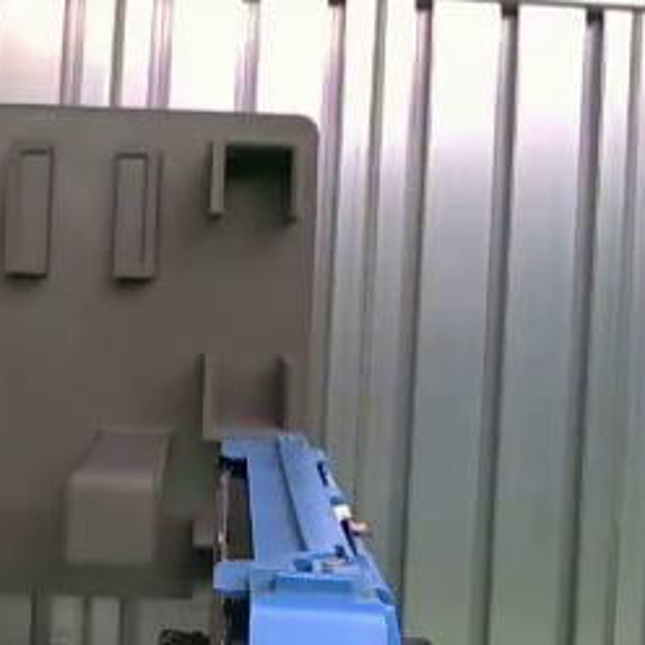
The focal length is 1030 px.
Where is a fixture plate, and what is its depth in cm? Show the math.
Position in the image: (81, 282)
Opposite edges: (64, 591), (82, 107)
Size in pixels = √((82 − 64)² + (591 − 107)²) = 484 px
True size ≈ 21.4 cm
Depth = focal length × true size ÷ size in pixels = 1030 × 21.4 ÷ 484 = 45.5 cm
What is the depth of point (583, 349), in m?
0.471
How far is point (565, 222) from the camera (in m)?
0.471
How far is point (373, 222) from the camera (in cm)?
46.9
